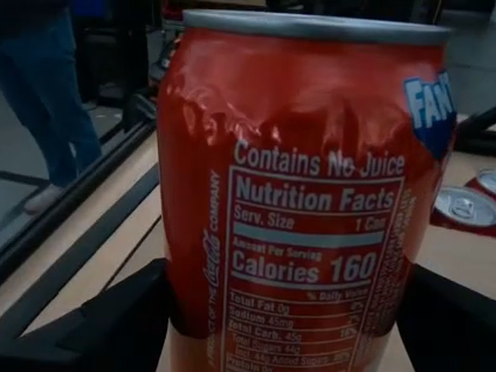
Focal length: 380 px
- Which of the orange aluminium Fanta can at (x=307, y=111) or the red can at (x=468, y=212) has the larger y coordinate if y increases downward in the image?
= the red can
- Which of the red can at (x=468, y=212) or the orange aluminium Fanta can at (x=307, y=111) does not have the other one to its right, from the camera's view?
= the red can
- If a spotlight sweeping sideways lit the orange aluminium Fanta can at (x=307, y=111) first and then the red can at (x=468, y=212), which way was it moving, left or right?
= right
